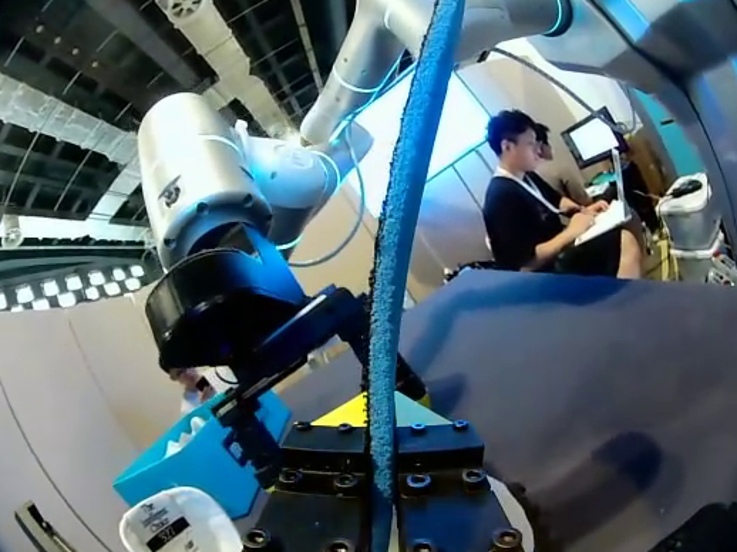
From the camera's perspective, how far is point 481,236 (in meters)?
2.06

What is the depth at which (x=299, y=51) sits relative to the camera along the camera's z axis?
12.943 ft

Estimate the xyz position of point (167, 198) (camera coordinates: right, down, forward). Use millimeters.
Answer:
(-157, -60, 191)

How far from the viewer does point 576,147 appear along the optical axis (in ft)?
6.13

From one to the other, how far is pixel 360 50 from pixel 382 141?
1533 mm

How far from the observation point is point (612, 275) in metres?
0.84

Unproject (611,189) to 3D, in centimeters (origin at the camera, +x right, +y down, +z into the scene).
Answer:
(158.4, -57.6, 144.3)

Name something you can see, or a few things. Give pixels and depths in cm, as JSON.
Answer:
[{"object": "insole", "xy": [397, 258], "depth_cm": 7.0}]

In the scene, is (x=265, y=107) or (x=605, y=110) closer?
(x=605, y=110)

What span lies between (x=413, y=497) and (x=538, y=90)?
3.04 metres

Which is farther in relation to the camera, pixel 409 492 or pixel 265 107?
pixel 265 107

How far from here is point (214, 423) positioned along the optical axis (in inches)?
16.18

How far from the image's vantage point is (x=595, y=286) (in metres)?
0.35

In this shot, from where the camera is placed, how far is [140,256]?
17.606ft

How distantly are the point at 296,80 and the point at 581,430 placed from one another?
19.492 feet

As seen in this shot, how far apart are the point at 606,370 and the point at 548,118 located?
2.66 meters

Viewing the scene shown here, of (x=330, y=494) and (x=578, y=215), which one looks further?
(x=578, y=215)

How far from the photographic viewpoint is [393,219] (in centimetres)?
6.8
